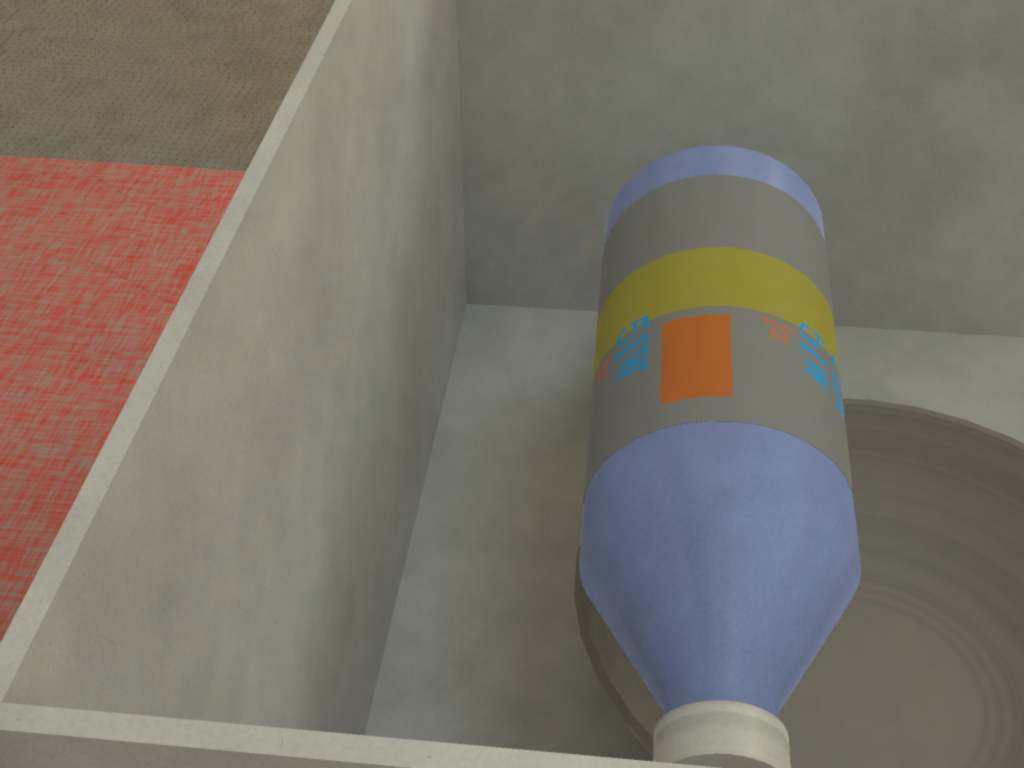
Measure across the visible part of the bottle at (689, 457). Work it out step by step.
True size ~ 6.6 cm
Edge pixels: (587, 457), (848, 457)
Size in pixels = 848 - 587 = 261 px
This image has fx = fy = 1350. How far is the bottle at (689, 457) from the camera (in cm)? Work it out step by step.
Depth = focal length * true size / size in pixels = 1350 * 6.6 / 261 = 34.1 cm
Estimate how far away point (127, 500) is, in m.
0.21
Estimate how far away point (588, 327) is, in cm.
59.9
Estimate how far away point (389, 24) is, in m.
0.40
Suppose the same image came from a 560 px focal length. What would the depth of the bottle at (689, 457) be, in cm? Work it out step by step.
Depth = focal length * true size / size in pixels = 560 * 6.6 / 261 = 14.2 cm
